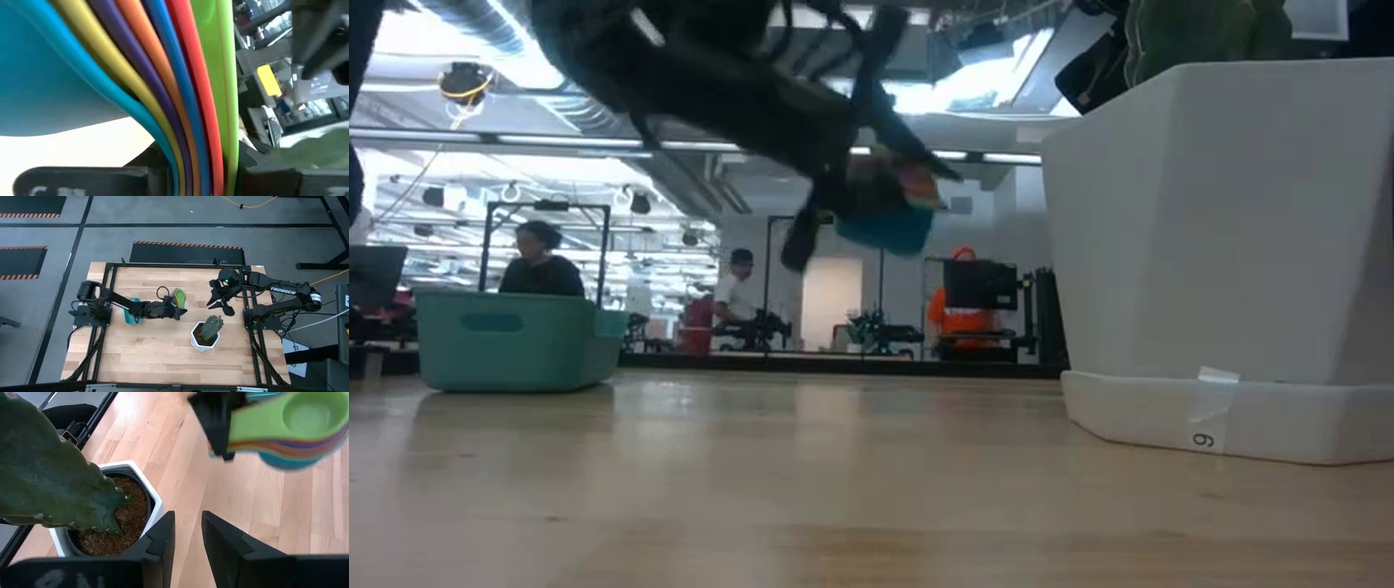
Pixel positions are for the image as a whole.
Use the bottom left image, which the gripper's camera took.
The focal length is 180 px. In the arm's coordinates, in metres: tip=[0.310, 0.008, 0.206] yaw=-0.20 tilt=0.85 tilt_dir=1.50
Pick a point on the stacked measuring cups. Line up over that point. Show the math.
Stacked measuring cups: pixel (283, 432)
Where the gripper would land: (198, 557)
Error right in the image: about 0.096 m
Error up in the image: about 0.098 m
Image right, in the arm's axes = (cos(yaw), sin(yaw)) = (cos(-0.20), sin(-0.20)) = (0.980, -0.199)
Image up, in the arm's axes = (-sin(yaw), cos(yaw)) = (0.199, 0.980)
Move = error right * image right + error up * image up = 0.096 * (0.980, -0.199) + 0.098 * (0.199, 0.980) = (0.114, 0.077) m
New position = tip + move = (0.310, 0.008) + (0.114, 0.077) = (0.424, 0.085) m
Length of the move = sqrt(0.114^2 + 0.077^2) = 0.138 m
Already lined up (within 0.02 m)? 0.138 >= 0.02, so no
